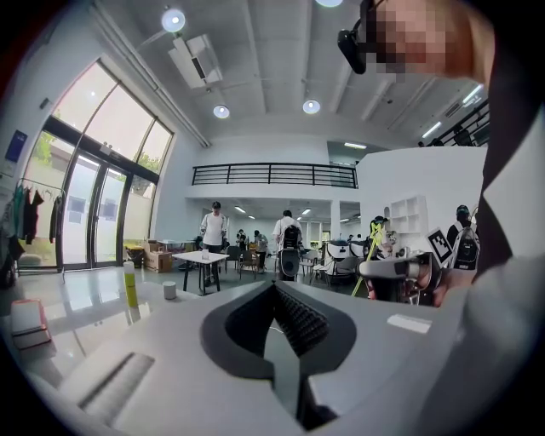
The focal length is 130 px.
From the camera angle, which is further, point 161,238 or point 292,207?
point 292,207

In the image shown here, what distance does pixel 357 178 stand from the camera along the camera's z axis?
383.3 centimetres

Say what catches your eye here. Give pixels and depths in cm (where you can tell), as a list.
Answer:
- star stick (373, 239)
- cup (169, 291): 59.0 cm

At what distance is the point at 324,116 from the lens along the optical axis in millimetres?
4203

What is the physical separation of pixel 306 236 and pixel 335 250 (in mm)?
5420

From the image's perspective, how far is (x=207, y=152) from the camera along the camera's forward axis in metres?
4.583

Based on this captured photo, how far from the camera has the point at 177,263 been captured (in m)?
3.175

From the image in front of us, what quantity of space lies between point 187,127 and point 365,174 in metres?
6.054

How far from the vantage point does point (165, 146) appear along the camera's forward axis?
323.5 centimetres

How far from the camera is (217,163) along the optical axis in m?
4.445

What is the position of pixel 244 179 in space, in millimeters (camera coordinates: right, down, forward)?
(-948, -1319, 4278)

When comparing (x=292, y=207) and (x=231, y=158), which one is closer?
(x=231, y=158)

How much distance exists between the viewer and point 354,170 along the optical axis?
13.088 ft

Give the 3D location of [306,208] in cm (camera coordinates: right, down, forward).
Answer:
(149.3, -40.7, 555.3)

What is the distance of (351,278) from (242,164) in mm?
4781

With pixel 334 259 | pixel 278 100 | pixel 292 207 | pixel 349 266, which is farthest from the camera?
pixel 292 207

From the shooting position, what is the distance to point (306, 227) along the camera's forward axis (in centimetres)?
824.7

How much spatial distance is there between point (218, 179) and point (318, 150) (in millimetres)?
3788
